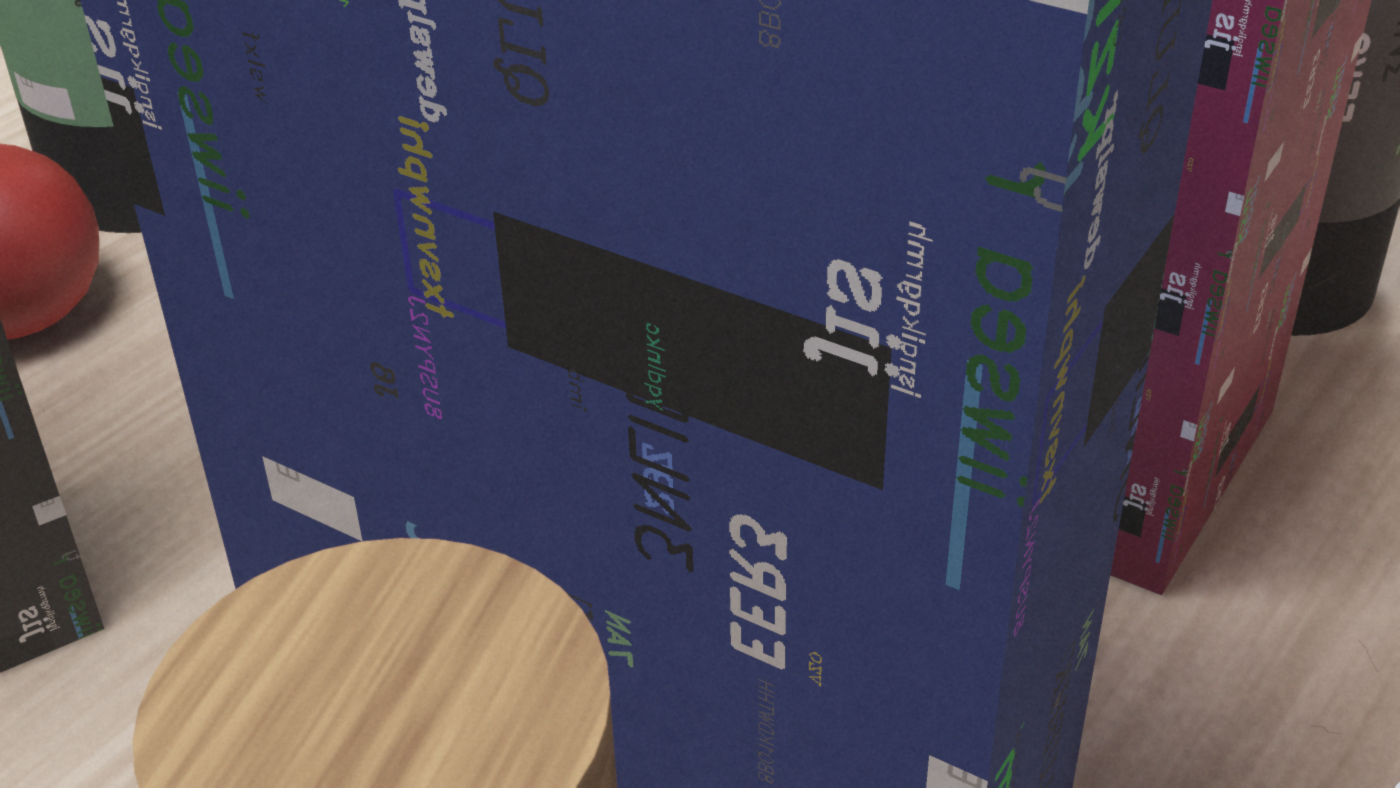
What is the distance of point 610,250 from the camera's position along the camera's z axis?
0.906ft

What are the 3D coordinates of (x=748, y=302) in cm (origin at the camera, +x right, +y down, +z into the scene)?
(0.7, -1.4, 26.6)

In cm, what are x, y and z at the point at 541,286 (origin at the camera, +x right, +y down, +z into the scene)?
(-2.6, -1.8, 29.0)

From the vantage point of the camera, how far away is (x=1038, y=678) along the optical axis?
307 mm

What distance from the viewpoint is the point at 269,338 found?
13.48 inches

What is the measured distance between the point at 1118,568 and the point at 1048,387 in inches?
7.99

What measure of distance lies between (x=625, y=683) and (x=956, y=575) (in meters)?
0.091

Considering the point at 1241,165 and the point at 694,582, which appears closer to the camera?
the point at 694,582

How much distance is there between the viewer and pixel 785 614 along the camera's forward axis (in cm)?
30.3

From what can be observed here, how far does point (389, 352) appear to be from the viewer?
0.323 m

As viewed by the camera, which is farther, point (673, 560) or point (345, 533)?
point (345, 533)

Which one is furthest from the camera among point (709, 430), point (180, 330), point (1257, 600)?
point (1257, 600)

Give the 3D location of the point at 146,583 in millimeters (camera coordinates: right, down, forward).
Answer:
(-142, 49, 448)

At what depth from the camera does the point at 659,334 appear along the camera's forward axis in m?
0.281

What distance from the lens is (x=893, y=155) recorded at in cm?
23.6

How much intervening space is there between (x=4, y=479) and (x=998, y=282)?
0.839 feet

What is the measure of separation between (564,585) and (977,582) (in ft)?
0.305

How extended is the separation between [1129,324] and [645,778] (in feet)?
0.469

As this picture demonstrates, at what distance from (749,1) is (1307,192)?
0.236m

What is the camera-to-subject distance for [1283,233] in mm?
415

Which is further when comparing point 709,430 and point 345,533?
point 345,533

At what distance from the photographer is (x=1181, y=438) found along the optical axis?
40.6 cm

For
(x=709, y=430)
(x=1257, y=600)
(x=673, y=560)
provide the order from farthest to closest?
1. (x=1257, y=600)
2. (x=673, y=560)
3. (x=709, y=430)
